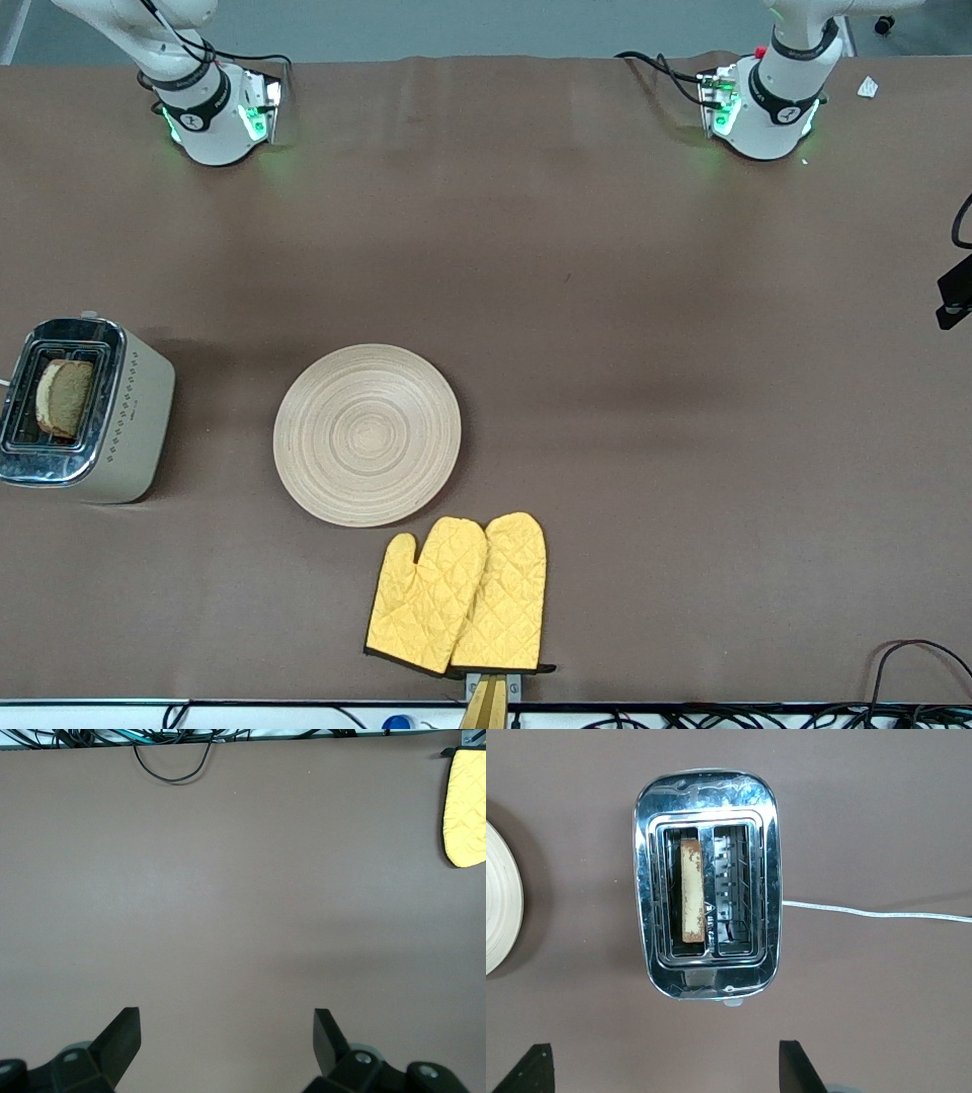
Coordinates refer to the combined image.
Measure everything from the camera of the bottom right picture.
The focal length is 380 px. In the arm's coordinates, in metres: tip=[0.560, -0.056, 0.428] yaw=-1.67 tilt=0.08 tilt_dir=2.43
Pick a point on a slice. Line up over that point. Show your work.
Slice: pixel (690, 890)
Going straight down, the gripper lands at: (689, 928)
Offset right in the image ≈ 0.000 m
Offset up in the image ≈ 0.036 m
Image right, in the arm's axes = (cos(yaw), sin(yaw)) = (cos(-1.67), sin(-1.67)) = (-0.099, -0.995)
Image up, in the arm's axes = (-sin(yaw), cos(yaw)) = (0.995, -0.099)
Move = offset right × image right + offset up × image up = 0.000 × (-0.099, -0.995) + 0.036 × (0.995, -0.099) = (0.036, -0.004) m
Target = tip + move = (0.560, -0.056) + (0.036, -0.004) = (0.596, -0.060) m
Distance to move = √(0.036² + (-0.004)²) = 0.036 m
Lined up before moving (within 0.02 m)? 0.036 ≥ 0.02, so no
